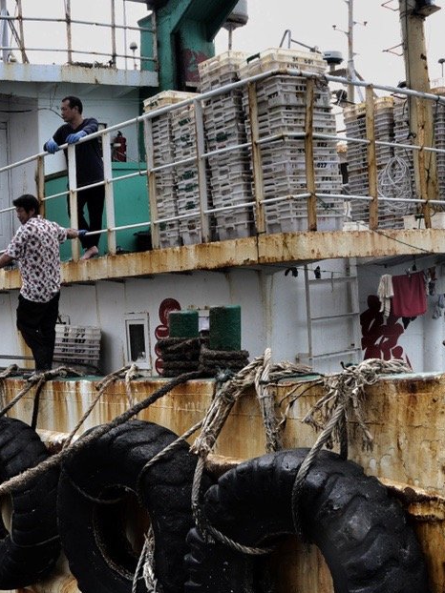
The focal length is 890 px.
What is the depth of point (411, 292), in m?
6.48
